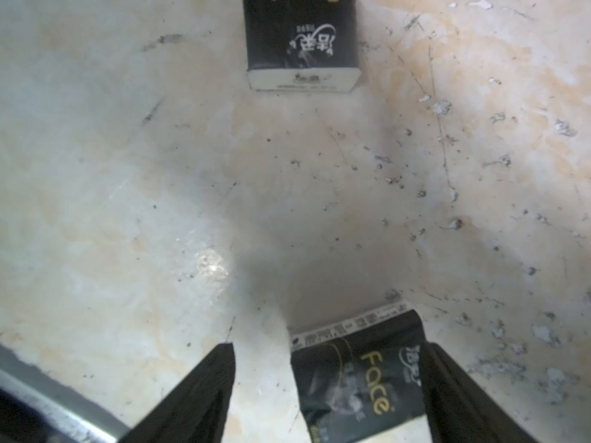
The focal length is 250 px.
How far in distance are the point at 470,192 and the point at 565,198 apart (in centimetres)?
6.1

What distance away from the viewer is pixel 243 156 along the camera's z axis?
0.119m

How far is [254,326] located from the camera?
0.127 metres

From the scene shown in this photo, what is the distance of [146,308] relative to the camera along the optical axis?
0.123 m

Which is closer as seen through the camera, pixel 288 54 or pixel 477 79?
pixel 288 54

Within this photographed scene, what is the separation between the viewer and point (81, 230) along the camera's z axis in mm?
119

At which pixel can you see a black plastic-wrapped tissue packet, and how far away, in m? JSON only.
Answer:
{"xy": [357, 383], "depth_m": 0.106}

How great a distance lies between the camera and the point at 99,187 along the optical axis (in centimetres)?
11.8

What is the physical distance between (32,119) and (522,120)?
23.5 centimetres

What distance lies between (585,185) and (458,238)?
86 millimetres

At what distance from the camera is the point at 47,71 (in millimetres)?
112

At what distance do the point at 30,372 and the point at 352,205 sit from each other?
16.2 centimetres

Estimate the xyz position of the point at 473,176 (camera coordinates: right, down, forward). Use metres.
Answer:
(0.097, -0.023, 0.126)

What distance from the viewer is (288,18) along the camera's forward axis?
0.300ft

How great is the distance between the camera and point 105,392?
0.126 metres

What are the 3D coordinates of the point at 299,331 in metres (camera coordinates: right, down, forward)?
(0.003, 0.053, 0.129)
